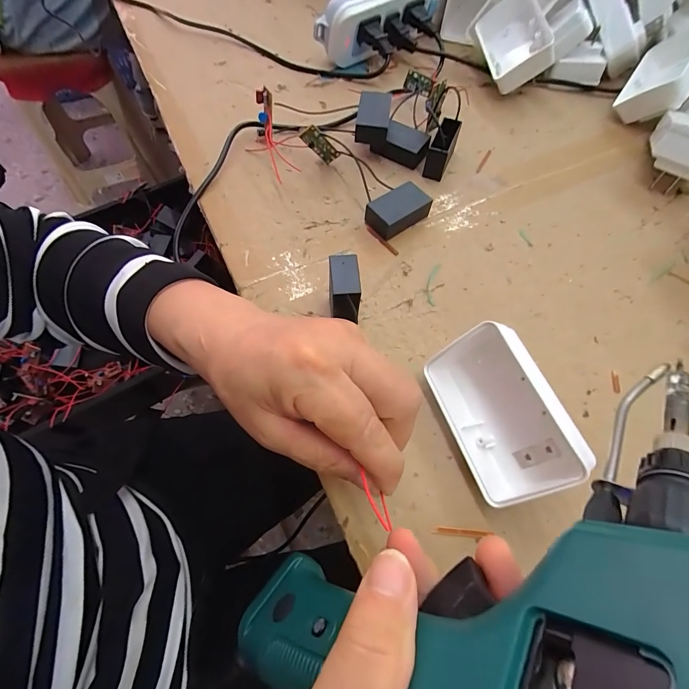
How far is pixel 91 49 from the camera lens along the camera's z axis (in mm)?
983

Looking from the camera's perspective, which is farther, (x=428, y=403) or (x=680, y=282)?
(x=680, y=282)

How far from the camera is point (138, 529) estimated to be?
295 millimetres

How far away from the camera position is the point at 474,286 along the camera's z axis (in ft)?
0.887

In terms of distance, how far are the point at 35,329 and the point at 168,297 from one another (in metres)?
0.135

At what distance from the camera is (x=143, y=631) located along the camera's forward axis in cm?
26.0

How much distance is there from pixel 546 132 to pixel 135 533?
1.754 feet

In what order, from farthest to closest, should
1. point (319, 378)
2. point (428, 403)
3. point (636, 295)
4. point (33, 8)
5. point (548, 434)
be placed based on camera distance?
point (33, 8) → point (636, 295) → point (428, 403) → point (548, 434) → point (319, 378)

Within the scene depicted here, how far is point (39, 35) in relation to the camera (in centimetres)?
90.9

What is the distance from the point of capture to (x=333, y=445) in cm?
16.0

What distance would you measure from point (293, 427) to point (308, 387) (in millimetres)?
29

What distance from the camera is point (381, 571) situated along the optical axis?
0.116m

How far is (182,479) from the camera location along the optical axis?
1.249ft

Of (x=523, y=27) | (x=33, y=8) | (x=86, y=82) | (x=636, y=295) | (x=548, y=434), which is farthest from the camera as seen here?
(x=86, y=82)

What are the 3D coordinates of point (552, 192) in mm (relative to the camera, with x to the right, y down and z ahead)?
(183, -134, 312)

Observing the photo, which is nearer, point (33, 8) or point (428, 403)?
point (428, 403)

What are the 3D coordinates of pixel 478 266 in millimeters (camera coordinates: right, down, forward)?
(105, -61, 278)

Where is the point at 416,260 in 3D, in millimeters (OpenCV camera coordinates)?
(57, -66, 279)

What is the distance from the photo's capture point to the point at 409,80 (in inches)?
13.71

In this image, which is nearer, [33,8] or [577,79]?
[577,79]

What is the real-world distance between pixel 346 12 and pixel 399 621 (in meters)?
0.488

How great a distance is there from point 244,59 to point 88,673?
57.2 centimetres

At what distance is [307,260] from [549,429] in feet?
0.649
